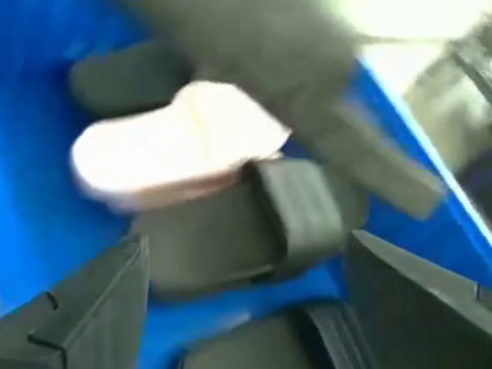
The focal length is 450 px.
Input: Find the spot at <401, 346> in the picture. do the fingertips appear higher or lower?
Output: The fingertips are higher in the picture.
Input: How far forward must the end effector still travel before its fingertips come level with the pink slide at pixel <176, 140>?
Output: 36.0 cm ahead.
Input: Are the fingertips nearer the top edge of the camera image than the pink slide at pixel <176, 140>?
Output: No.
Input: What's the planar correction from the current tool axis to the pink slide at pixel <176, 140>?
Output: It's 5.1 cm left and 8.1 cm down in the gripper's frame.
